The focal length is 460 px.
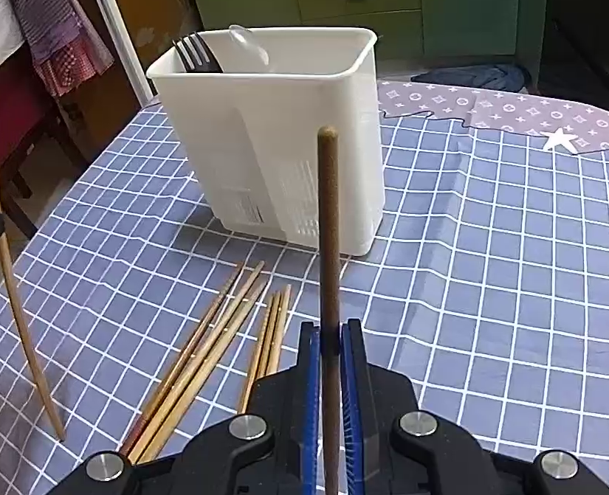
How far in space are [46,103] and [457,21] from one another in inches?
61.97

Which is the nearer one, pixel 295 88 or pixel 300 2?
pixel 295 88

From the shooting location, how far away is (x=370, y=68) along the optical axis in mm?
242

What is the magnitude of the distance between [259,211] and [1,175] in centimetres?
127.4

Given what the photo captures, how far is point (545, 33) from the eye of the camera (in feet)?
4.161

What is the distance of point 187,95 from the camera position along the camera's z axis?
0.267m

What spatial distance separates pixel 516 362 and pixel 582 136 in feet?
0.844

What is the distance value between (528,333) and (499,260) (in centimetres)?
6.4

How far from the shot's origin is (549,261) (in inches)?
11.94

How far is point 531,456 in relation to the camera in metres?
0.222

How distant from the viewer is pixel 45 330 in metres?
0.351

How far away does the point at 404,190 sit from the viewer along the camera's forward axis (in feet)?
1.240

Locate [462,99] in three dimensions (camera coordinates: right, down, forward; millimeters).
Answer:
(169, -158, 448)

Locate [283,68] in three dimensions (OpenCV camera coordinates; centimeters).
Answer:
(-1.4, -11.8, 28.5)

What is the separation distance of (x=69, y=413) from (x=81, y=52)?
1230 millimetres

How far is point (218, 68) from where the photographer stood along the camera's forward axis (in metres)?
0.297

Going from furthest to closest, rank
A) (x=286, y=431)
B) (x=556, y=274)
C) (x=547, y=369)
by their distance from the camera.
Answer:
(x=556, y=274) > (x=547, y=369) > (x=286, y=431)

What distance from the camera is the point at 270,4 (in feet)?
5.160

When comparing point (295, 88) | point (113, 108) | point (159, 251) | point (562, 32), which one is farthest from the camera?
point (113, 108)

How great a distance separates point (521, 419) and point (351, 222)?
0.172 m

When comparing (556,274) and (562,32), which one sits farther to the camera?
(562,32)

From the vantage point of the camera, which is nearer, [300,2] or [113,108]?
[113,108]

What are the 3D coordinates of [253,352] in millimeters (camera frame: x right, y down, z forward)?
(-35, 72, 303)
